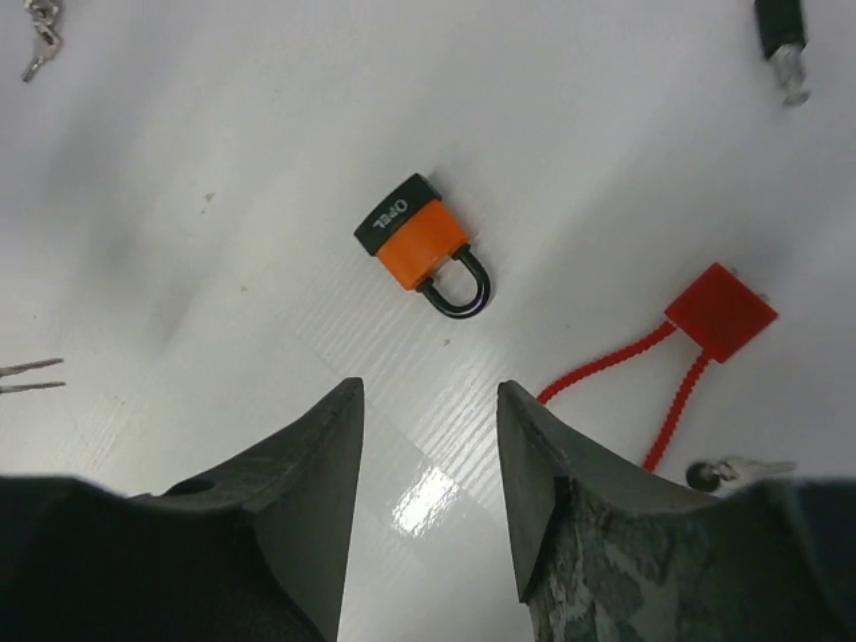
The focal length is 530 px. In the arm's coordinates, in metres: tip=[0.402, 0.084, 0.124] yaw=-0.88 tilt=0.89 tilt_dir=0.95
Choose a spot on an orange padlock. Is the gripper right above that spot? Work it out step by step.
Orange padlock: at (411, 233)
Spot straight below the gripper: (506, 357)
Gap right in the image ≈ -0.044 m
Gap up in the image ≈ 0.062 m
Image right, in the arm's axes = (cos(yaw), sin(yaw)) = (cos(-0.88), sin(-0.88)) = (0.637, -0.771)
Image up, in the arm's axes = (-sin(yaw), cos(yaw)) = (0.771, 0.637)
Move = gap right · image right + gap up · image up = -0.044 · (0.637, -0.771) + 0.062 · (0.771, 0.637) = (0.020, 0.073) m
Goal = tip + move = (0.402, 0.084) + (0.020, 0.073) = (0.422, 0.157) m
Distance to move = √(0.020² + 0.073²) = 0.076 m
Lined up (within 0.02 m)? 0.076 ≥ 0.02, so no
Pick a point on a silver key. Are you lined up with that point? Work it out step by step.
Silver key: at (48, 43)
Spot straight below the gripper: (506, 357)
Gap right in the image ≈ -0.304 m
Gap up in the image ≈ 0.205 m
Image right, in the arm's axes = (cos(yaw), sin(yaw)) = (cos(-0.88), sin(-0.88)) = (0.637, -0.771)
Image up, in the arm's axes = (-sin(yaw), cos(yaw)) = (0.771, 0.637)
Move = gap right · image right + gap up · image up = -0.304 · (0.637, -0.771) + 0.205 · (0.771, 0.637) = (-0.036, 0.365) m
Goal = tip + move = (0.402, 0.084) + (-0.036, 0.365) = (0.366, 0.449) m
Distance to move = √((-0.036)² + 0.365²) = 0.367 m
Lined up (within 0.02 m)? 0.367 ≥ 0.02, so no
